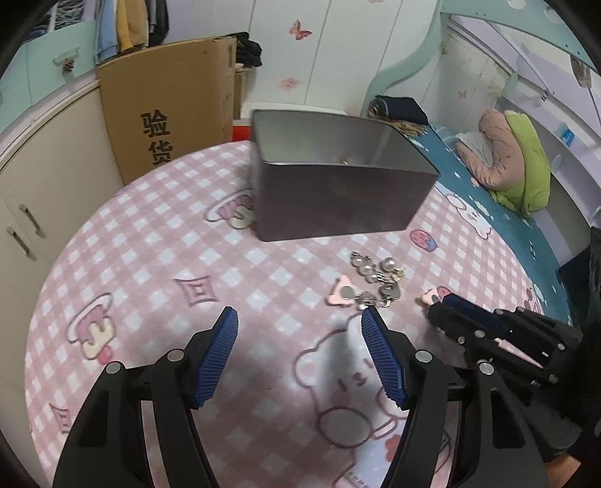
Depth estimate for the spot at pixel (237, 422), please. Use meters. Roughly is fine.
approximately 0.10 meters

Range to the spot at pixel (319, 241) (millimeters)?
approximately 183 millimeters

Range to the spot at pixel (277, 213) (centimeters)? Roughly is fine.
approximately 15 centimeters

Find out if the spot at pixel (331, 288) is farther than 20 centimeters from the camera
no

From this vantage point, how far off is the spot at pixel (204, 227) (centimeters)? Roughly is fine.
approximately 17 centimeters

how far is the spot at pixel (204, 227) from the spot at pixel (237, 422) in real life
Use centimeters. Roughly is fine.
approximately 14 centimeters

